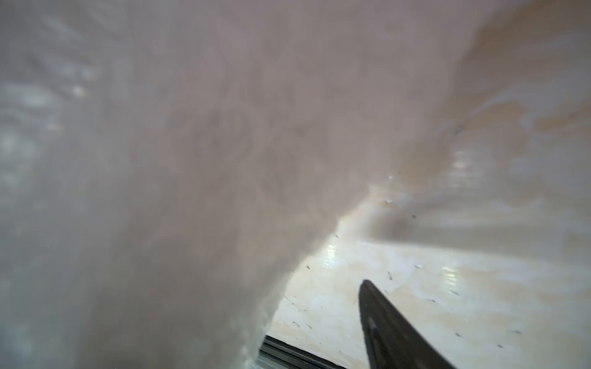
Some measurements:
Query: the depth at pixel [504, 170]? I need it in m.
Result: Approximately 0.071 m.
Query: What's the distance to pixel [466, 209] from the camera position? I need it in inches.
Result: Approximately 3.2 in.
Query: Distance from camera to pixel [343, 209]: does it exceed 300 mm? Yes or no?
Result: No.
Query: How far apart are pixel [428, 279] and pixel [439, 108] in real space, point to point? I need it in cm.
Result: Approximately 8.2 cm.
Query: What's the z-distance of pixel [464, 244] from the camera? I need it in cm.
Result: Approximately 9.0 cm.
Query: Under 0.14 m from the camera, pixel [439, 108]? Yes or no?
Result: Yes.
